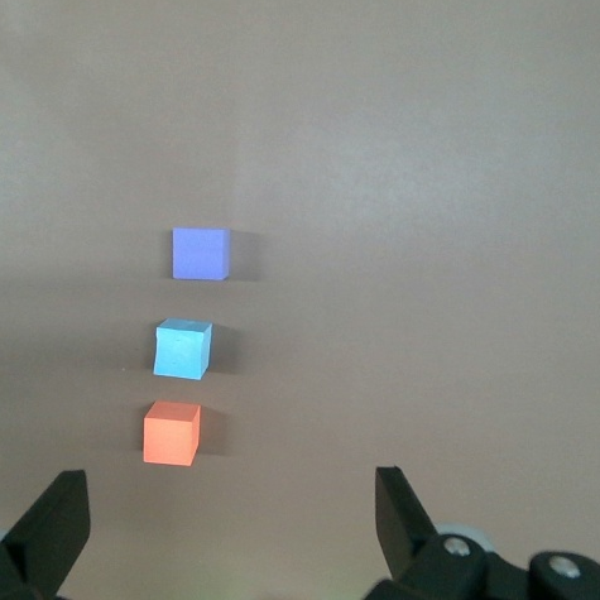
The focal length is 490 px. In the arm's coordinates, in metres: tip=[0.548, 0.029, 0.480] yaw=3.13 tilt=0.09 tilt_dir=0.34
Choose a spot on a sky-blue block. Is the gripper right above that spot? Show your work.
Sky-blue block: at (183, 340)
Going straight down, the gripper lands at: (282, 291)
Offset right in the image ≈ -0.118 m
Offset up in the image ≈ -0.052 m
Image right, in the arm's axes = (cos(yaw), sin(yaw)) = (cos(3.13), sin(3.13)) = (-1.000, 0.012)
Image up, in the arm's axes = (-sin(yaw), cos(yaw)) = (-0.012, -1.000)
Move = offset right · image right + offset up · image up = -0.118 · (-1.000, 0.012) + (-0.052) · (-0.012, -1.000) = (0.119, 0.051) m
Target = tip + move = (0.548, 0.029) + (0.119, 0.051) = (0.667, 0.080) m
Length of the move = √(0.119² + 0.051²) = 0.129 m
Lined up (within 0.02 m)? 0.129 ≥ 0.02, so no
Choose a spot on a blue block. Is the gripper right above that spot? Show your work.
Blue block: at (201, 249)
Going straight down, the gripper lands at: (282, 291)
Offset right in the image ≈ -0.093 m
Offset up in the image ≈ 0.058 m
Image right, in the arm's axes = (cos(yaw), sin(yaw)) = (cos(3.13), sin(3.13)) = (-1.000, 0.012)
Image up, in the arm's axes = (-sin(yaw), cos(yaw)) = (-0.012, -1.000)
Move = offset right · image right + offset up · image up = -0.093 · (-1.000, 0.012) + 0.058 · (-0.012, -1.000) = (0.092, -0.059) m
Target = tip + move = (0.548, 0.029) + (0.092, -0.059) = (0.640, -0.030) m
Length of the move = √(0.092² + (-0.059)²) = 0.109 m
Lined up (within 0.02 m)? 0.109 ≥ 0.02, so no
